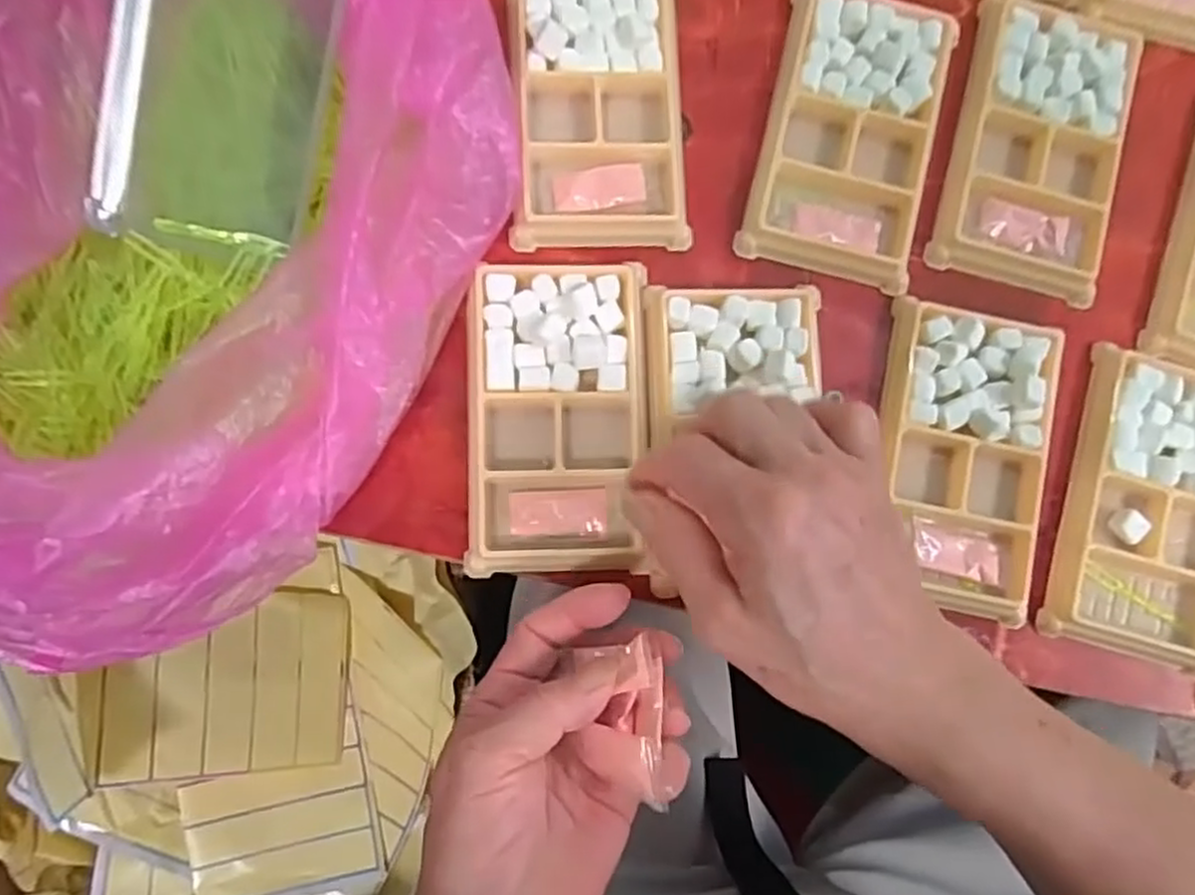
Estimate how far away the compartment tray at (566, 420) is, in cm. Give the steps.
Edge pixels: (558, 265), (552, 572)
True size: about 13.2 cm
Size in pixels = sqrt((558 - 552)^2 + (572 - 265)^2) = 307 px
Focal length: about 760 px
Distance = focal length * true size / size in pixels = 760 * 13.2 / 307 = 32.7 cm
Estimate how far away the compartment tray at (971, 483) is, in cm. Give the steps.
Edge pixels: (982, 314), (942, 609)
True size: about 13.2 cm
Size in pixels = sqrt((982 - 942)^2 + (609 - 314)^2) = 298 px
Distance = focal length * true size / size in pixels = 760 * 13.2 / 298 = 33.7 cm
